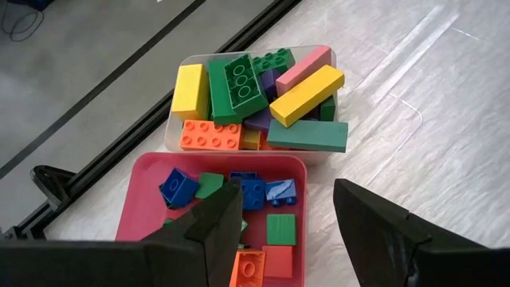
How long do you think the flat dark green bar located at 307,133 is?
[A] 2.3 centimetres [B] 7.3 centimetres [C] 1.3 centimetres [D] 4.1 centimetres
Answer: B
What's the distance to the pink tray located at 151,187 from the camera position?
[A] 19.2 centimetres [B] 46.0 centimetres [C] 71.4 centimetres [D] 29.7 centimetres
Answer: D
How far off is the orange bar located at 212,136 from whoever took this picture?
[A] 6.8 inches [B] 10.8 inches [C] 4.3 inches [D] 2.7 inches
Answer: B
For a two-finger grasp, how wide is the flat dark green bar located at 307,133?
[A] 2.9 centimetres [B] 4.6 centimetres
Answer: A
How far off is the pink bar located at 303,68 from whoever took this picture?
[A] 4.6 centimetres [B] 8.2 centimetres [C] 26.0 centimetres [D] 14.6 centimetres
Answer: C
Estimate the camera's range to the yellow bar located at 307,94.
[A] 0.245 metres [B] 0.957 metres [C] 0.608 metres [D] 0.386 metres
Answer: A
